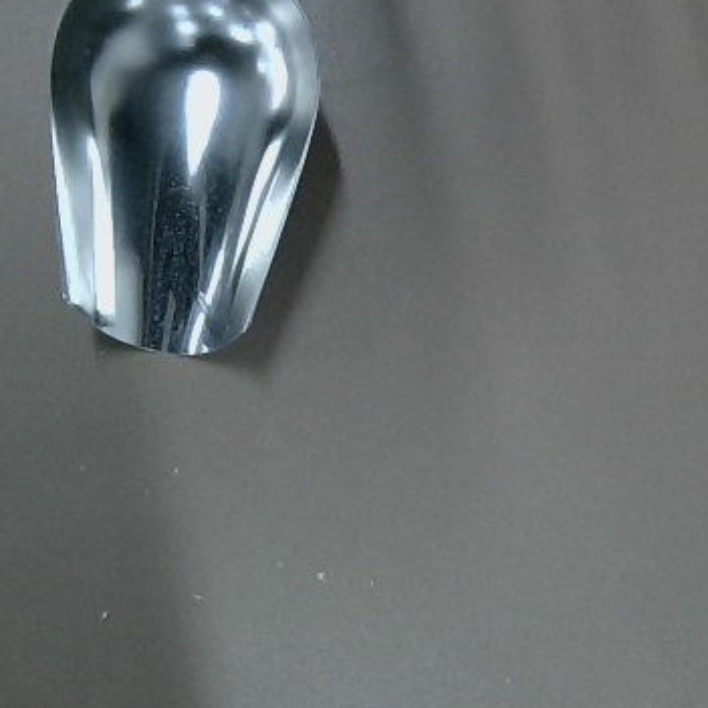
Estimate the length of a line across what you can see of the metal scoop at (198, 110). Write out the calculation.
True size ≈ 9.5 cm
Edges: (51, 110), (317, 110)
Size in the image = 317 - 51 = 266 px
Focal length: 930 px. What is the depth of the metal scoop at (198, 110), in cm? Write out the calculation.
Distance from the camera = focal length × true size / size in the image = 930 × 9.5 / 266 = 33.2 cm
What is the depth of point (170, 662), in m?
0.355
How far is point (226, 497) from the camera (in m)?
0.359
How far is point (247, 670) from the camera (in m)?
0.355
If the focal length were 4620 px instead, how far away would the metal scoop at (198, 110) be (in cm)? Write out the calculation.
Distance from the camera = focal length × true size / size in the image = 4620 × 9.5 / 266 = 165.0 cm
